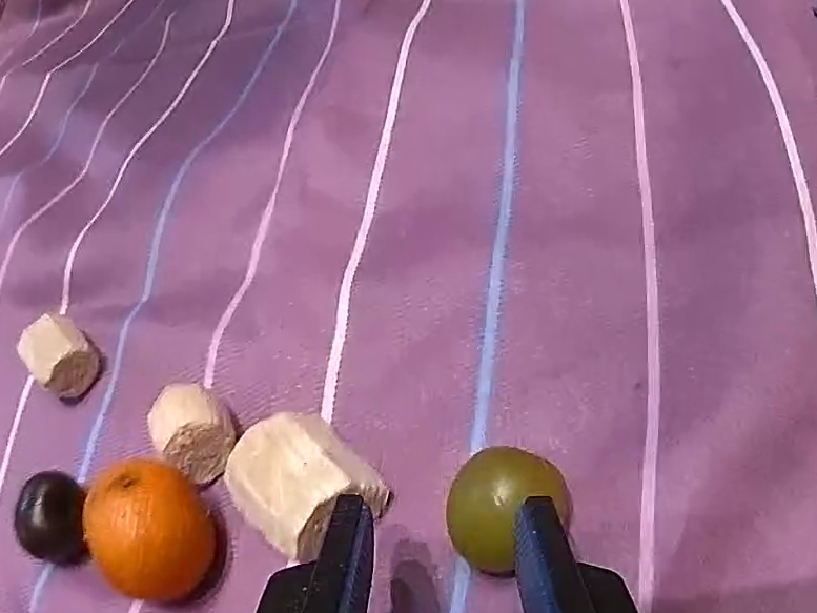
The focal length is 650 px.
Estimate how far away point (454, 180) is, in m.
0.201
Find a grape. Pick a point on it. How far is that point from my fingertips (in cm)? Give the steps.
Where the fingertips would meet: at (439, 524), depth ~ 12.9 cm
Grape: at (490, 499), depth ~ 13.0 cm
Forward = object depth - fingertip depth = 13.0 - 12.9 = 0.1 cm
Right of the fingertips ~ 1.0 cm
Down from the fingertips ~ -0.5 cm
Distance = sqrt(forward**2 + right**2 + down**2) = sqrt(0.1**2 + 1.0**2 + (-0.5)**2) = 1.1 cm
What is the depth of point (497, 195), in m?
0.194
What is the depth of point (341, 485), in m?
0.140
